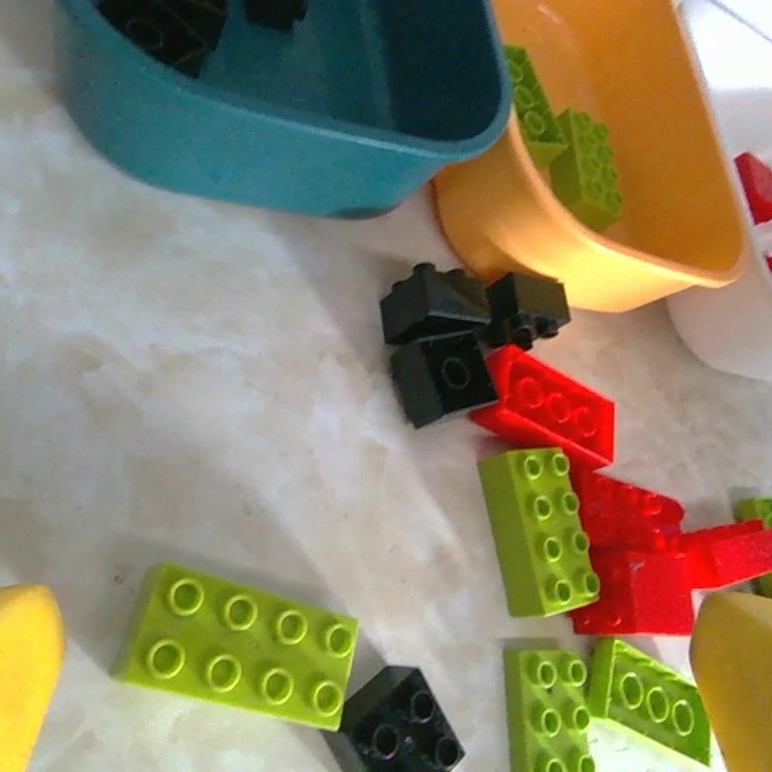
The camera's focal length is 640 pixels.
With the camera held level facing south, which way from centre lies the lime eight-stud brick located at (549, 716), west or east?
west
After mirroring the image horizontally, which of the two has the smaller x coordinate, the long lime green lego located at (209, 639) or the lime eight-stud brick located at (549, 716)?
the lime eight-stud brick
